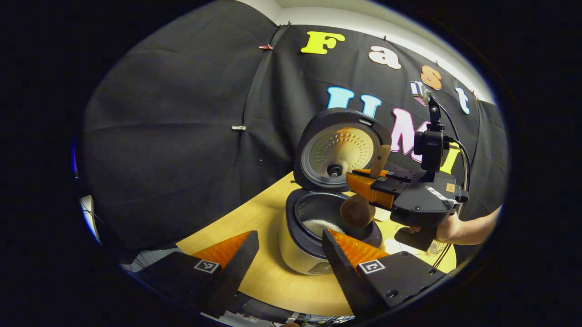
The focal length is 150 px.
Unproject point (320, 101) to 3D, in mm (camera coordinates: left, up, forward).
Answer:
(-187, 459, 801)

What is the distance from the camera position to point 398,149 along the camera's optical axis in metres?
0.708

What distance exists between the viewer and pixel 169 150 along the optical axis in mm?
488

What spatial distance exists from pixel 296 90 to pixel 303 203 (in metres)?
0.803

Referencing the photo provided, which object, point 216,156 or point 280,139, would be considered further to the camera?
point 280,139

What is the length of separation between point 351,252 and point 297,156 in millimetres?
269

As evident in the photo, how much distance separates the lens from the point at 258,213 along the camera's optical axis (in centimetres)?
46.1

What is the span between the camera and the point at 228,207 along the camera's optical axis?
3.268ft

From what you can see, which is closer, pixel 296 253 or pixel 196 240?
pixel 296 253

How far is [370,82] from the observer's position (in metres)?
0.659

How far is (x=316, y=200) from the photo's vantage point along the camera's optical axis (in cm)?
39.2

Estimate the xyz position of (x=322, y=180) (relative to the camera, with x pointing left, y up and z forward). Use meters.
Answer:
(-0.089, -0.043, 0.394)

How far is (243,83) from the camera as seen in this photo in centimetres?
74.2

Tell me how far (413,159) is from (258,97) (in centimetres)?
112.9

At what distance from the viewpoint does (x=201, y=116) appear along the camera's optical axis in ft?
1.946

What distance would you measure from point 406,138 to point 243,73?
111.3 centimetres

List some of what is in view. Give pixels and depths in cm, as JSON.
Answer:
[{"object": "open rice cooker", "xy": [304, 240], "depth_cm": 22.5}, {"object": "light wooden bench", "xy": [254, 227], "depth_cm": 39.5}]
